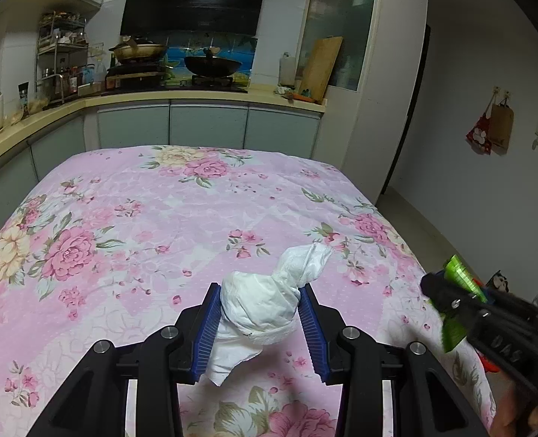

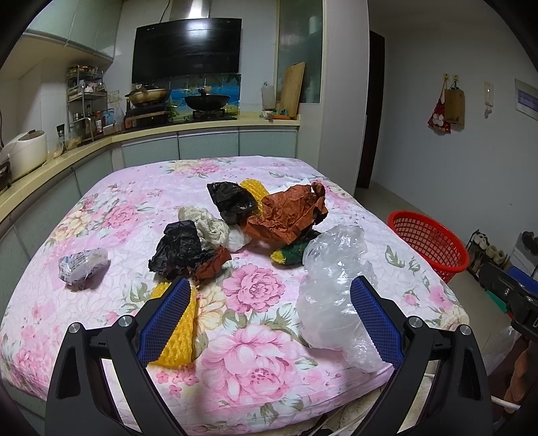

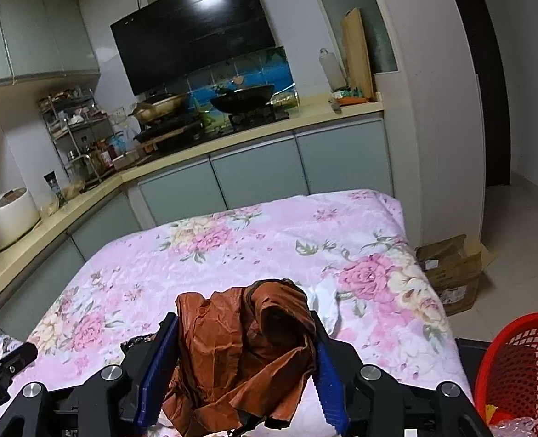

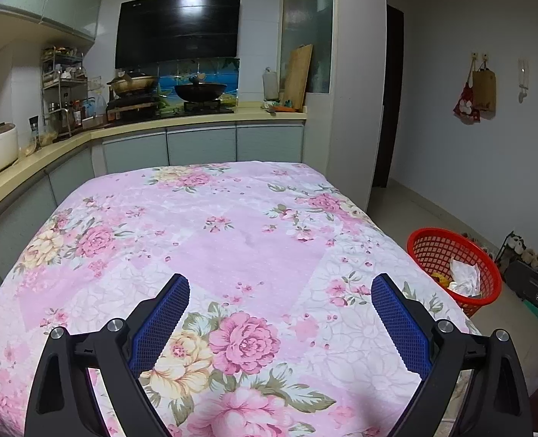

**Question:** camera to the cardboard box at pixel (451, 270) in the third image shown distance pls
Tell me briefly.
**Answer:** I'd say 33.7 in.

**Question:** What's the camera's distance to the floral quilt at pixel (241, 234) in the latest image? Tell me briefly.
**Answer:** The camera is 13.4 in from the floral quilt at pixel (241, 234) in the latest image.

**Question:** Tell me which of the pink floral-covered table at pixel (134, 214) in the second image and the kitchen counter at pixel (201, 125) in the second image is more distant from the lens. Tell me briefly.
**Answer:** The kitchen counter, I'd say.

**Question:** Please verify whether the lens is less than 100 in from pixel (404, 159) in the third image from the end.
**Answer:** yep

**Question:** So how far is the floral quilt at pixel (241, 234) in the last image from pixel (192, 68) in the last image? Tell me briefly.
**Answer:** Straight line: 60.6 in.

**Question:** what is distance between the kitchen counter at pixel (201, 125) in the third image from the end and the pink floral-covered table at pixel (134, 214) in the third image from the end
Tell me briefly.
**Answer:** ~36.1 in

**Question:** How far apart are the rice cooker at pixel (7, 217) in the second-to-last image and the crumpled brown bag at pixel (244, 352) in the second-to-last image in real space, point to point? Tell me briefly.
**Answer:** ~47.2 in

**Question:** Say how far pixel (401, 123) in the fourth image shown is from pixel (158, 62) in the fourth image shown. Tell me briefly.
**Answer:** Straight line: 89.4 in.

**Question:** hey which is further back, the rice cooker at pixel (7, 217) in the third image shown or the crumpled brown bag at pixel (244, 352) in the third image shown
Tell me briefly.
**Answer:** That's the rice cooker.

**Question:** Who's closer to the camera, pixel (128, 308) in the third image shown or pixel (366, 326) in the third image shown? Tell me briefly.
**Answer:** I'd say pixel (366, 326) in the third image shown.

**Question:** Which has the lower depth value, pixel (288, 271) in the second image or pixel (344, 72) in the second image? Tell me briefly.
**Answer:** Pixel (288, 271) in the second image is nearer the lens.

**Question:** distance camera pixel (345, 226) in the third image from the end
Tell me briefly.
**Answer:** It's 6.1 in away.

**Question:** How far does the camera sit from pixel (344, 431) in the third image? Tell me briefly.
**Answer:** I'd estimate 2.2 in.

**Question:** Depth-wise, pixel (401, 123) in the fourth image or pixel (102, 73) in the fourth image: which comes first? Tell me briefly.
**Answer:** Pretty sure it's pixel (102, 73) in the fourth image.

